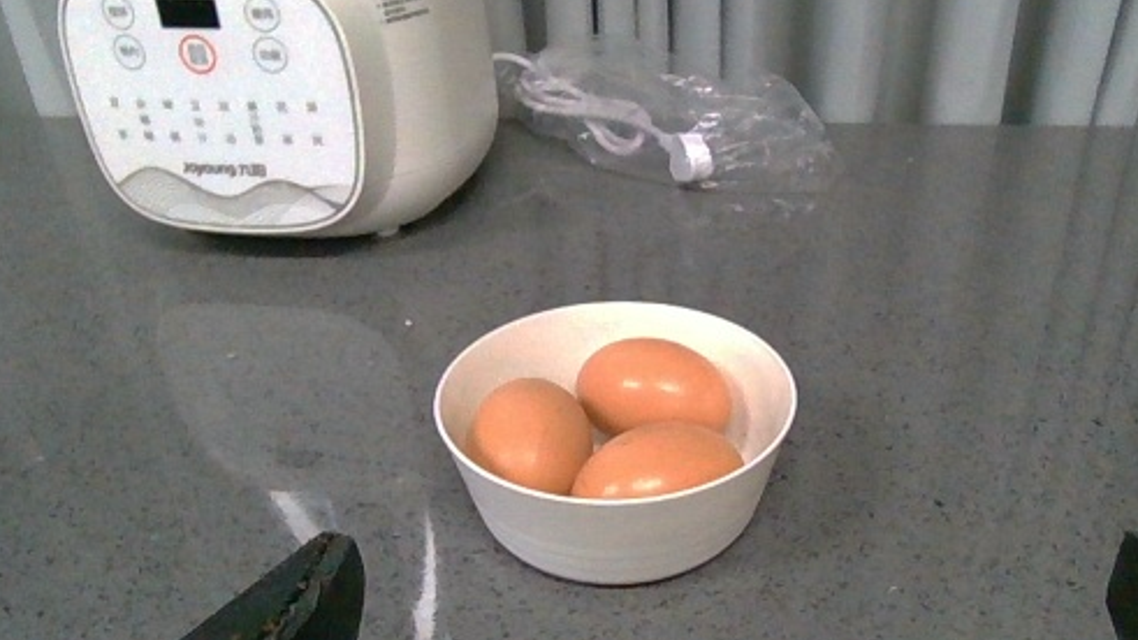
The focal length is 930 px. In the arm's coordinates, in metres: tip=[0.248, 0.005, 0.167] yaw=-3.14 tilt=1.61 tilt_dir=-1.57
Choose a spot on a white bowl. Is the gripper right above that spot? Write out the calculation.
White bowl: at (599, 532)
Spot straight below the gripper: below the image
Offset right in the image ≈ -0.025 m
Offset up in the image ≈ 0.138 m
Image right, in the arm's axes = (cos(yaw), sin(yaw)) = (cos(-3.14), sin(-3.14)) = (-1.000, -0.002)
Image up, in the arm's axes = (-sin(yaw), cos(yaw)) = (0.002, -1.000)
Move = offset right · image right + offset up · image up = -0.025 · (-1.000, -0.002) + 0.138 · (0.002, -1.000) = (0.025, -0.138) m
Goal = tip + move = (0.248, 0.005) + (0.025, -0.138) = (0.273, -0.133) m
Length of the move = √(0.025² + (-0.138)²) = 0.140 m
Lined up (within 0.02 m)? 0.140 ≥ 0.02, so no
